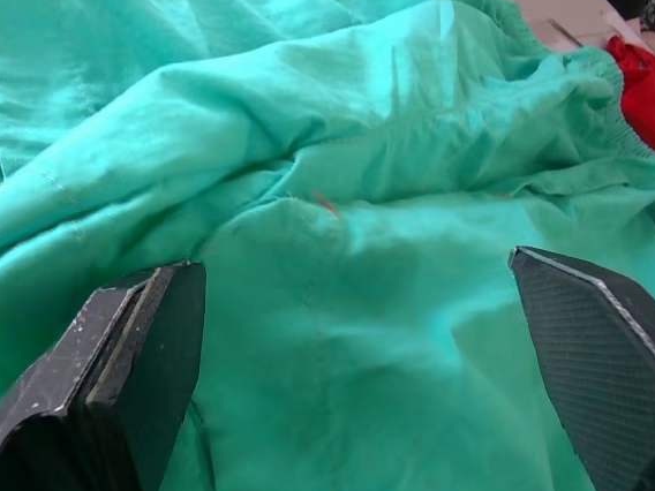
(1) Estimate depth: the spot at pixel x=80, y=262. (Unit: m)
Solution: 0.081 m
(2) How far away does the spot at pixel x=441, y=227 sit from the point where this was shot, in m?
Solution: 0.139 m
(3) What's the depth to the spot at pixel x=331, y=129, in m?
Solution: 0.130 m
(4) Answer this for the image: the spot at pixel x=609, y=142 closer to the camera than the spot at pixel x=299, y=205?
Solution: no
